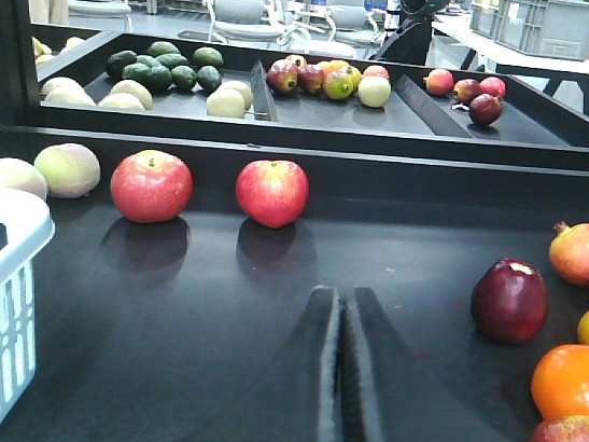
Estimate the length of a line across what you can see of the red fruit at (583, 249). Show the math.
Physical size ≈ 7.8 cm
Edge pixels: (582, 285), (584, 223)
Size in pixels = √((584 − 582)² + (285 − 223)²) = 62 px
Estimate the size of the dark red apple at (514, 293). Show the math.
Physical size ≈ 8.4 cm
Edge pixels: (492, 339), (529, 265)
Size in pixels = √((529 − 492)² + (339 − 265)²) = 83 px
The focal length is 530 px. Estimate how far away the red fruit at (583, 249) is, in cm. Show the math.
Distance from the camera = focal length × physical size ÷ size in pixels = 530 × 7.8 ÷ 62 = 66.7 cm
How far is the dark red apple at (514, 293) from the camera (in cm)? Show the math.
Distance from the camera = focal length × physical size ÷ size in pixels = 530 × 8.4 ÷ 83 = 53.6 cm
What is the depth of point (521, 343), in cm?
55.4
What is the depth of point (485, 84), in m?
1.511
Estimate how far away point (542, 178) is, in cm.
87.5
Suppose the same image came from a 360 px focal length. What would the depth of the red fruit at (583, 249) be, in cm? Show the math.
Distance from the camera = focal length × physical size ÷ size in pixels = 360 × 7.8 ÷ 62 = 45.3 cm
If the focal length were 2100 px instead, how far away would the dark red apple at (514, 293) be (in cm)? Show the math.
Distance from the camera = focal length × physical size ÷ size in pixels = 2100 × 8.4 ÷ 83 = 212.5 cm
